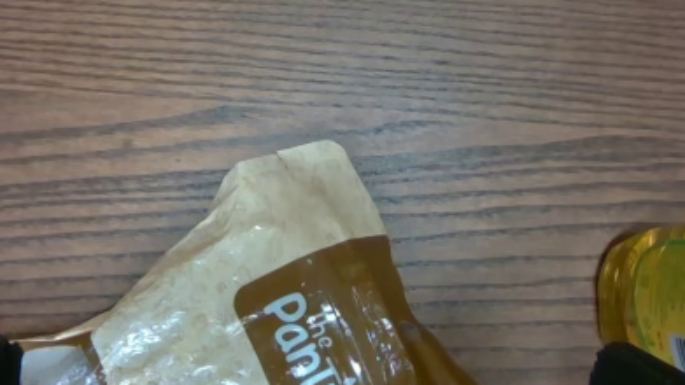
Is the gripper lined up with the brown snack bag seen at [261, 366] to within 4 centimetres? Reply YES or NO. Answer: NO
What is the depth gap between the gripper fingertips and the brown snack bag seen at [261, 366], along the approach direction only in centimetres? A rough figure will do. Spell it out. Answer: six centimetres
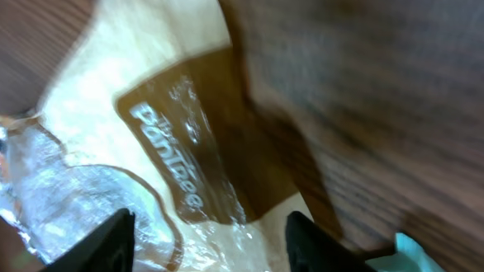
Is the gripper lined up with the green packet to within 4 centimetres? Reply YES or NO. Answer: NO
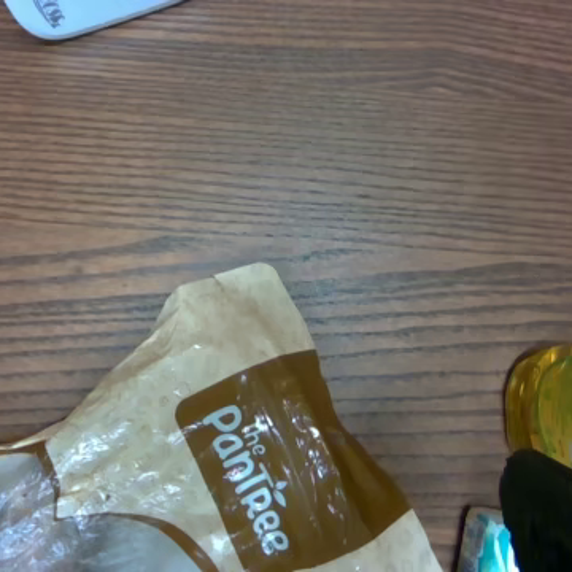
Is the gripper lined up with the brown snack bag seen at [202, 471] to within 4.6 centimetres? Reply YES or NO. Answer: NO
